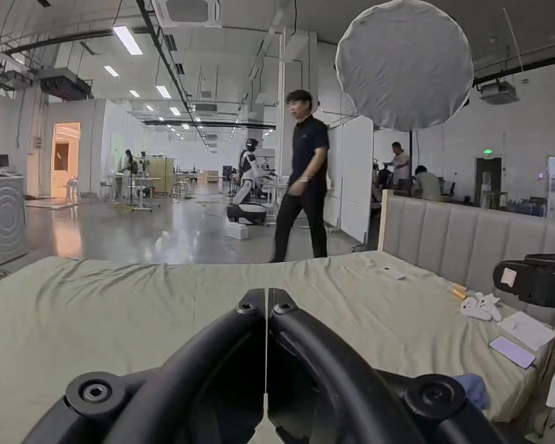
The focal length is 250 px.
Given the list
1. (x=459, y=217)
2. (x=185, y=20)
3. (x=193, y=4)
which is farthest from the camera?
(x=185, y=20)

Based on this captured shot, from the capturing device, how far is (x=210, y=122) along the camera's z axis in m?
6.99

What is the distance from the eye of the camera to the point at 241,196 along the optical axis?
4.36 m

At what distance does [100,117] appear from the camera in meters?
5.33

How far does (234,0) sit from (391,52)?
5483 mm

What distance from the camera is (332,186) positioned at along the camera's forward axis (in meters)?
4.28

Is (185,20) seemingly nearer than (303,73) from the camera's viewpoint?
Yes

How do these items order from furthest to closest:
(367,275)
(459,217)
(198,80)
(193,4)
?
(198,80), (193,4), (367,275), (459,217)

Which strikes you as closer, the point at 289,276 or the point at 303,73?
the point at 289,276

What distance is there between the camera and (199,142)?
7.20 m

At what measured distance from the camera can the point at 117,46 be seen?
4817mm

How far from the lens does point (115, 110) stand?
583.1cm

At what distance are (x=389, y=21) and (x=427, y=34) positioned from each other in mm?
222

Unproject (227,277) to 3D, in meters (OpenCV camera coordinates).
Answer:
(-0.222, 0.253, 1.085)

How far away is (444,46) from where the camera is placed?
87.9 centimetres

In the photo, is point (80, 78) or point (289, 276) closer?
point (289, 276)

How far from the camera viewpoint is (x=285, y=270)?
3.945 feet

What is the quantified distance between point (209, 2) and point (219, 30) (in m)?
3.98

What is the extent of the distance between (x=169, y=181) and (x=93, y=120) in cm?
297.3

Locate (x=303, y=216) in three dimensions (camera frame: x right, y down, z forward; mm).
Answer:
(555, -104, 5177)

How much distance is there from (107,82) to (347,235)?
7.98 meters

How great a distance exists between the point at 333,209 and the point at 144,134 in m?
6.06

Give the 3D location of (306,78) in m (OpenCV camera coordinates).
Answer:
(0.844, -3.897, 5.952)
